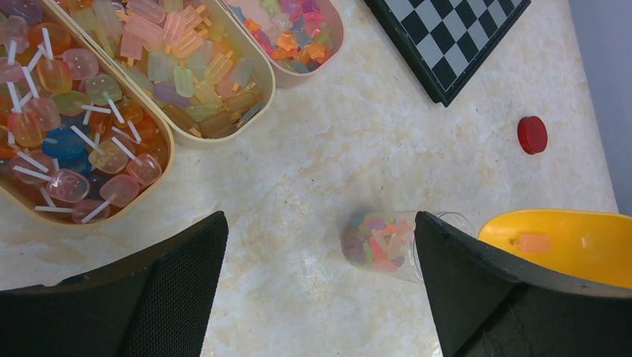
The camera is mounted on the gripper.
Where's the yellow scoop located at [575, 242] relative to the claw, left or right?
Relative to the gripper, the yellow scoop located at [575, 242] is on the right.
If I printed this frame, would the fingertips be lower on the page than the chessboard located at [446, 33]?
Yep.
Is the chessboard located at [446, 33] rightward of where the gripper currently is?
Yep.
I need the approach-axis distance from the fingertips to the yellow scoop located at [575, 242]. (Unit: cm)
Depth-wise, along the approach, the yellow scoop located at [575, 242] lies in front of the fingers by 4 centimeters.
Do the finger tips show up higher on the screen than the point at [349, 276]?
Yep.
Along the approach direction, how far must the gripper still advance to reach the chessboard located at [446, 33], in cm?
The chessboard located at [446, 33] lies ahead of the gripper tips, along the gripper axis, by 35 centimeters.
